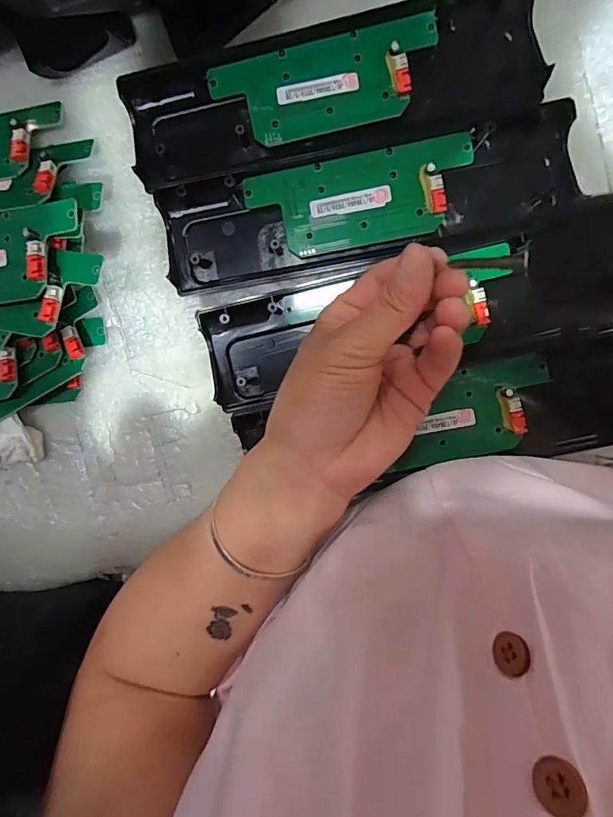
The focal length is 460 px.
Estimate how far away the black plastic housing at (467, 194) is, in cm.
28.1
